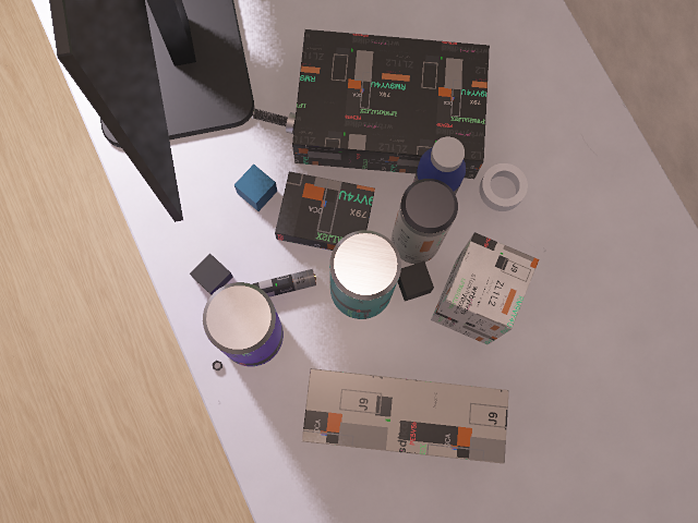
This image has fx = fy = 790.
Question: How far away does the surface at (247, 299) sit from the point where this was shot in metres? No need to be exact.
Answer: 0.71 metres.

Question: How far into the scene is the surface at (440, 281), counting from the camera in metres? No need to be exact.
Answer: 0.85 metres.

Question: How far from the can @ (363, 274) is the block @ (255, 187) in metres? No need to be exact.
Answer: 0.18 metres.

Question: How far into the scene is the bolt @ (276, 119), counting from the camera in metres? No need to be exact.
Answer: 0.87 metres.

Question: The surface at (388, 168) — depth in metres? No need to be exact.
Answer: 0.86 metres.

Question: Distance of the can @ (363, 274) from the lens in metres? No need to be exact.
Answer: 0.72 metres.

Question: How far from the bolt @ (276, 119) is the surface at (226, 202) in metres? No need to be exact.
Answer: 0.11 metres.

Question: Distance of the surface at (247, 299) relative to the surface at (568, 400) in metres? No need to be exact.
Answer: 0.35 metres.

